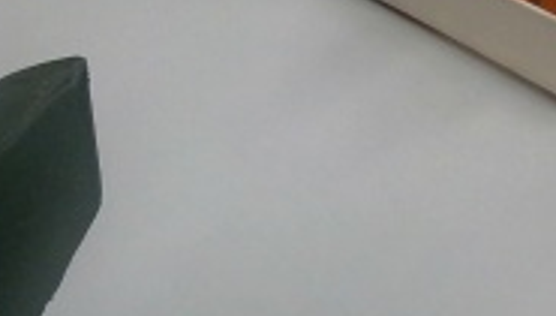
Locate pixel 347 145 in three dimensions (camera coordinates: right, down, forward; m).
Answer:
(0.035, -0.006, 0.331)

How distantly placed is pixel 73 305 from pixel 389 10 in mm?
274

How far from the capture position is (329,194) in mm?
307

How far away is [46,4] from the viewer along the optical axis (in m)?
0.40

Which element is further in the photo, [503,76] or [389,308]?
[503,76]

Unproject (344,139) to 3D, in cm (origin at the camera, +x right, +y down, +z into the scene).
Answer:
(3.4, -0.9, 33.3)

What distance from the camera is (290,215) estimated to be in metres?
0.30

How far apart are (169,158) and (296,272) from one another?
3.36 inches

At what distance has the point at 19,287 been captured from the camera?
80 mm

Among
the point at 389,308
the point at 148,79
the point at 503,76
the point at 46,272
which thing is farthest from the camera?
the point at 503,76

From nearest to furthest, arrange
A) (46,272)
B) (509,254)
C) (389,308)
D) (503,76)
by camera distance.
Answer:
(46,272) < (389,308) < (509,254) < (503,76)

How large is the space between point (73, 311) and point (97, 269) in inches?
0.80

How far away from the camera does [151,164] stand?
0.31 metres

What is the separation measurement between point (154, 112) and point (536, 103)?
214 mm

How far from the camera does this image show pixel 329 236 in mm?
289

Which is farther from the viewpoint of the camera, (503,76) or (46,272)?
(503,76)

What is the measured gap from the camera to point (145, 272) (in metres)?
0.27

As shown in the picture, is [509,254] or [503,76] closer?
[509,254]

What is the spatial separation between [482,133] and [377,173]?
0.230 ft

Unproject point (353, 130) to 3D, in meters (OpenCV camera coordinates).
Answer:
(0.039, -0.014, 0.339)

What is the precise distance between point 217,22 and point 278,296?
0.20 metres

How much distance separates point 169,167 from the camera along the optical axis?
1.016 ft

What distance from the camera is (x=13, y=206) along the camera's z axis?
7.8 cm
